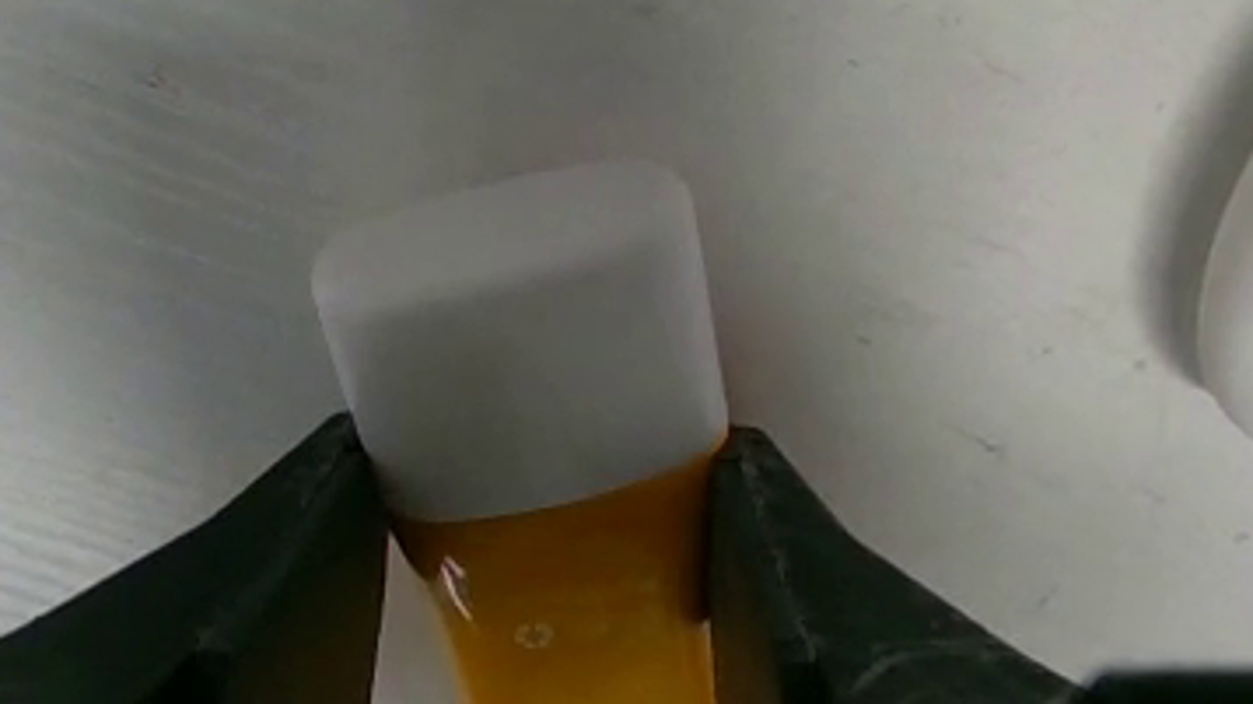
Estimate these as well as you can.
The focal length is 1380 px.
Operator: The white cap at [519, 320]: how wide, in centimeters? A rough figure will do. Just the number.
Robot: 3
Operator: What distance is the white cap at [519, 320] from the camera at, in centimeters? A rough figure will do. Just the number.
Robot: 12
